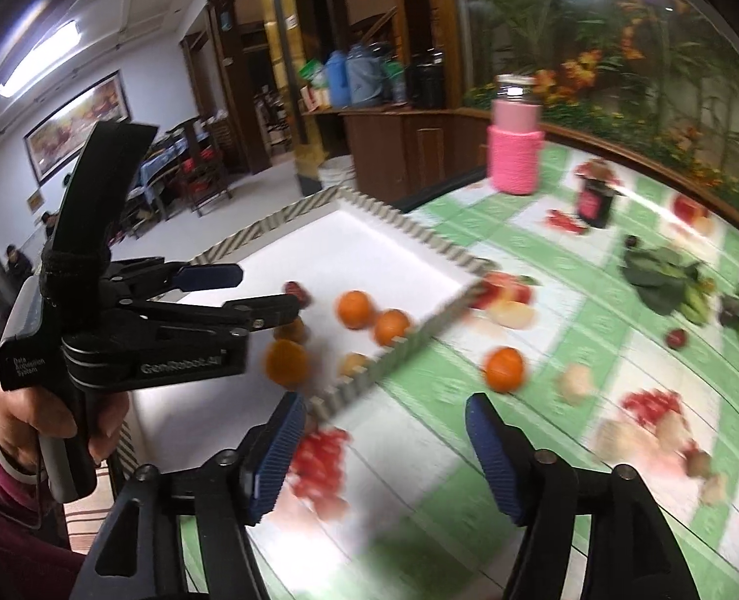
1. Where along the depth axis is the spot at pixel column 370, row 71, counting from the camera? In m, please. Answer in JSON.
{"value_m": 1.174}
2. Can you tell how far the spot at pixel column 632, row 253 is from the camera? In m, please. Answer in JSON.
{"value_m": 0.252}
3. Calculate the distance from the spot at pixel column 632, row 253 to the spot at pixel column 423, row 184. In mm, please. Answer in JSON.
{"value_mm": 1323}
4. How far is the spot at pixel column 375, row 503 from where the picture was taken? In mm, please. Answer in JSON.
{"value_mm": 150}
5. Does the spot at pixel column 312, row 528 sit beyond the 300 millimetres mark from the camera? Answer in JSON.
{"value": false}
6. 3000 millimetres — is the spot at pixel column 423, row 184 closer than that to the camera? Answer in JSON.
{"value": true}
